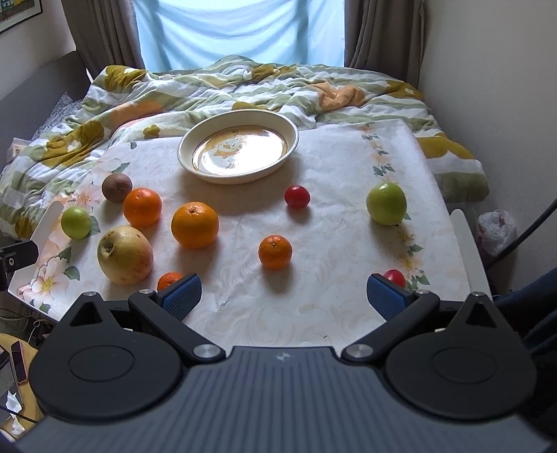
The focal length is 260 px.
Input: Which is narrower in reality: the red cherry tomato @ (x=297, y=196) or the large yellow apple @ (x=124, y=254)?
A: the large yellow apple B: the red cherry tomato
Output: B: the red cherry tomato
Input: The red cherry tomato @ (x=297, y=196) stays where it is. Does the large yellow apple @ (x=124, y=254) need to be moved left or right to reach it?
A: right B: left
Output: A: right
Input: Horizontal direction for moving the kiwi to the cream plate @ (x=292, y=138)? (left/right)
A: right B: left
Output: A: right
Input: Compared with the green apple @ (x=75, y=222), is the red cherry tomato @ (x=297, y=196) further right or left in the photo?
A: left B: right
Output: B: right
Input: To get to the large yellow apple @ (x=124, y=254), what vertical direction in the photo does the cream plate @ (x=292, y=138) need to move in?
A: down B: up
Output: A: down
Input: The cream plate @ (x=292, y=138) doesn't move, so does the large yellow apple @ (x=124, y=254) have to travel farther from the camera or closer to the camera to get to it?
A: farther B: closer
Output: A: farther
